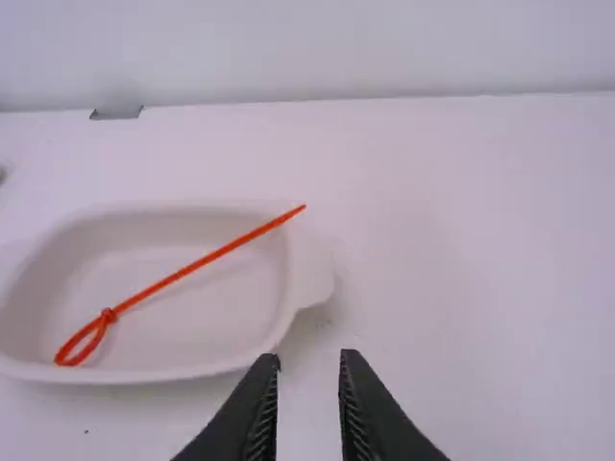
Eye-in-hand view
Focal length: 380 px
Query: How much is the distance from the shallow white oval dish @ (x=308, y=279) to the point at (x=504, y=173), in inches? No need to be exact. Leave out the unit.
Result: 11
Query: Out of the point at (x=504, y=173) and the shallow white oval dish @ (x=308, y=279), which one is the farther away?
Result: point at (x=504, y=173)
Query: Figure out whether the point at (x=249, y=378) or the point at (x=512, y=432) is nearer the camera.
Result: point at (x=249, y=378)
Query: Which lies at a shorter distance from the camera: the point at (x=578, y=397) or the point at (x=312, y=217)?
Result: point at (x=578, y=397)
Query: How far are the point at (x=194, y=113) and the point at (x=512, y=432) from each other, in inches? No need to be exact. Leave out the unit.
Result: 19
Query: What distance separates the point at (x=194, y=113) from the camera, in inches? No need to be exact. Leave out the unit.
Result: 19
Query: The point at (x=599, y=75) is how far from the camera, in inches? No need to be exact. Leave out the unit.
Result: 21
